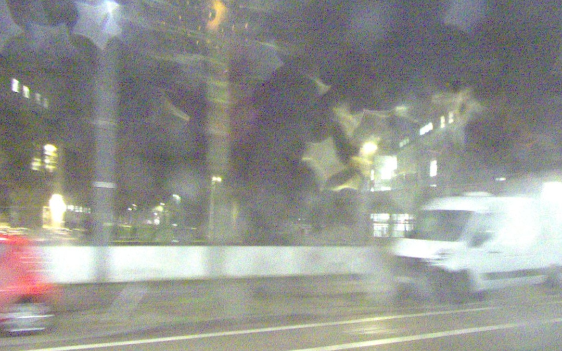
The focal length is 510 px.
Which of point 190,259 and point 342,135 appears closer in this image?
point 190,259

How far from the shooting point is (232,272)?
1392 centimetres

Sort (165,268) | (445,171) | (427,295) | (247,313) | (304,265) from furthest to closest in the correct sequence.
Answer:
(445,171), (304,265), (165,268), (427,295), (247,313)

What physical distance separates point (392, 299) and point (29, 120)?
12.9 m

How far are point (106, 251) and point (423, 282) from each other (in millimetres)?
7501

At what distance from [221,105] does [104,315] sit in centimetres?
417

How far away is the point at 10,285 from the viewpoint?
23.5 ft

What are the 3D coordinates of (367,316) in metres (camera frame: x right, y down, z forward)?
(1.56, 2.44, 9.09)

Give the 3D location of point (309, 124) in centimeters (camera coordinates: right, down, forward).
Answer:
(150, -253, 2680)

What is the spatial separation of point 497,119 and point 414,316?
1812 inches

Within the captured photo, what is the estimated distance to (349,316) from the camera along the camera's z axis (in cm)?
933

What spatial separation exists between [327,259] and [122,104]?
10639 millimetres

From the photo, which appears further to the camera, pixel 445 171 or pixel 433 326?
pixel 445 171

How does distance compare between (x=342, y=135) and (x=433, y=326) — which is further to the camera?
(x=342, y=135)

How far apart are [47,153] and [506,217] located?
14297mm

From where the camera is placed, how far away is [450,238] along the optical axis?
11528 millimetres

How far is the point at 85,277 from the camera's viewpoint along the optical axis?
11982mm

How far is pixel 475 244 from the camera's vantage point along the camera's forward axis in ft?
38.8

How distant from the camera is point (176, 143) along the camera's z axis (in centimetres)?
2177

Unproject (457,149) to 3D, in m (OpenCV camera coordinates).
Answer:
(21.97, -3.06, 64.84)

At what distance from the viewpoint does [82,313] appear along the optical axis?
880cm

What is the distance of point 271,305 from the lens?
9727mm

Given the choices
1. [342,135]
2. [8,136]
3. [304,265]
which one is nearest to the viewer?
[304,265]
